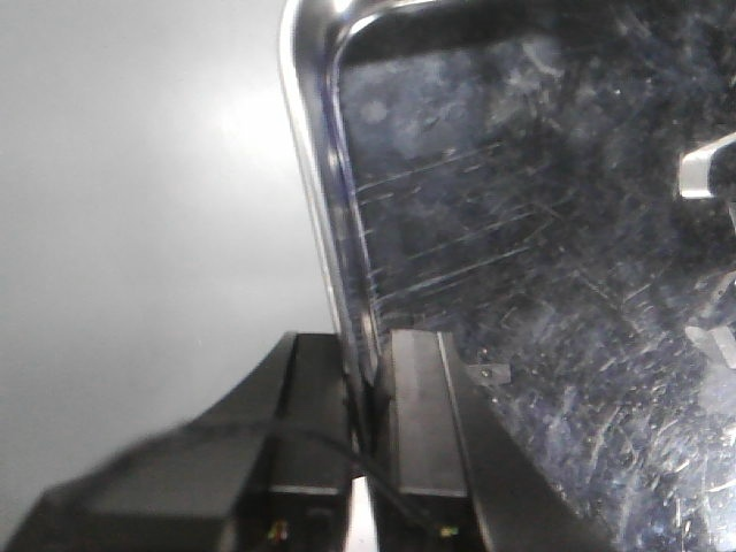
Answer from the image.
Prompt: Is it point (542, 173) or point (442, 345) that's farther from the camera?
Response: point (542, 173)

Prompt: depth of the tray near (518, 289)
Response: 18.1 cm

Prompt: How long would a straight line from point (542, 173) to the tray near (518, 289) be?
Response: 3.7 cm

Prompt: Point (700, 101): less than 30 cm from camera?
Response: yes

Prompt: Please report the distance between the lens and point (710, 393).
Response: 19.1 cm

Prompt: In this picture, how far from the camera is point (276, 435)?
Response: 8.2 cm

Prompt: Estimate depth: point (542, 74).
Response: 17.3 cm

